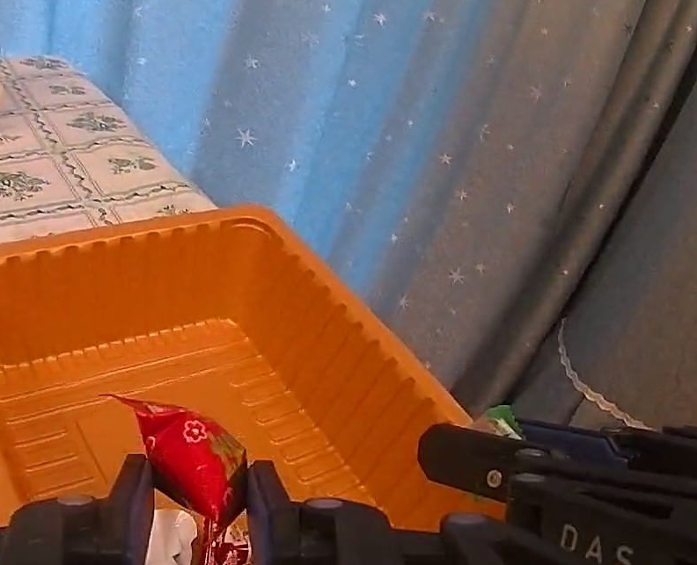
range to point <278, 326> ... 15.3 inches
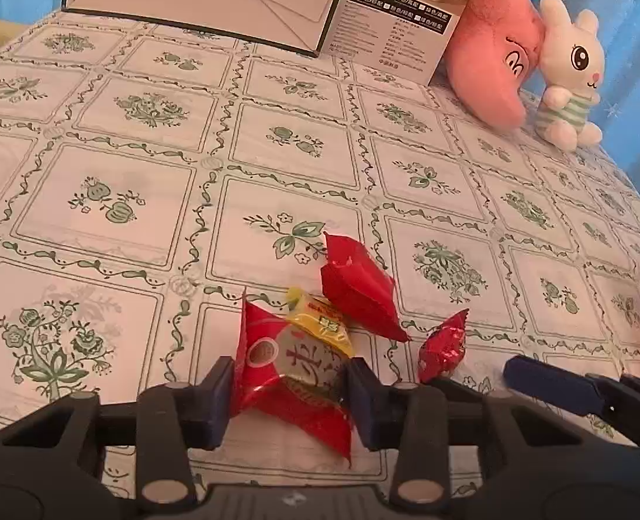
range to point <454, 87> ... 18.0 inches
